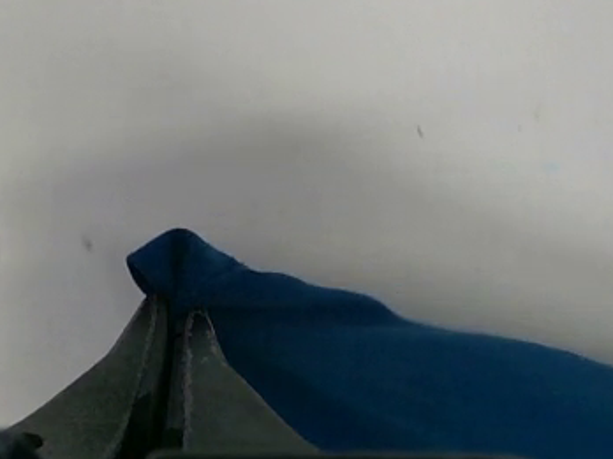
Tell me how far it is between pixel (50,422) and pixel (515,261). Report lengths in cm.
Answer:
Around 38 cm.
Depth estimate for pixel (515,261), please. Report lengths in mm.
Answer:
Close to 430 mm.
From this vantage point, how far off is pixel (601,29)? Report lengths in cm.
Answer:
46 cm from the camera.
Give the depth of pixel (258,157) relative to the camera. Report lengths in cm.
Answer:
Roughly 36 cm.
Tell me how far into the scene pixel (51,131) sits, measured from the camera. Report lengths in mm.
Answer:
Roughly 322 mm.
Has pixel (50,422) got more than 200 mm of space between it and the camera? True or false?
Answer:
False
